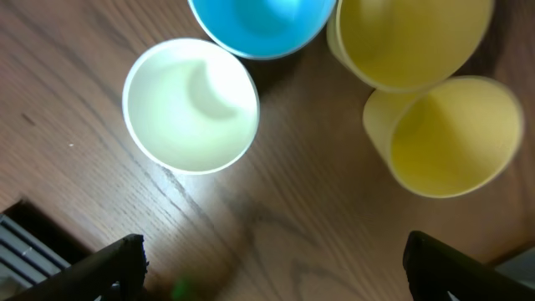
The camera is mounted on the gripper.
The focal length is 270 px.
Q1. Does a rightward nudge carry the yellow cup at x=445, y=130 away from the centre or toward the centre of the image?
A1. away from the centre

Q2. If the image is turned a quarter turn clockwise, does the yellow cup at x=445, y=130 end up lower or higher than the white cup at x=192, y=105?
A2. lower

